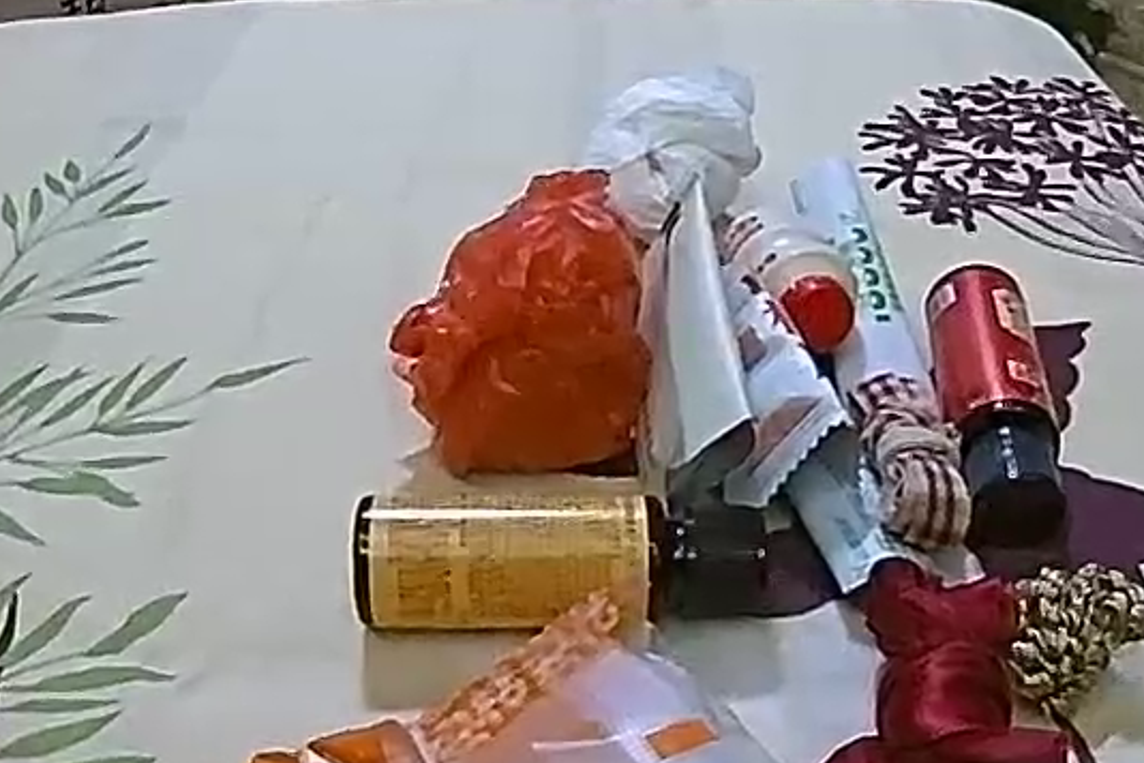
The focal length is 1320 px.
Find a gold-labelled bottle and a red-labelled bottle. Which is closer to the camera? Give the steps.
Gold-labelled bottle: pixel (472, 558), depth ≈ 22.4 cm
Red-labelled bottle: pixel (984, 346), depth ≈ 27.2 cm
Compare the depths: 22.4 < 27.2
Answer: gold-labelled bottle
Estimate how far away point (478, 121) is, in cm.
40.2
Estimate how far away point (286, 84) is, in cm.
42.9
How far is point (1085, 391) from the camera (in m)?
0.295
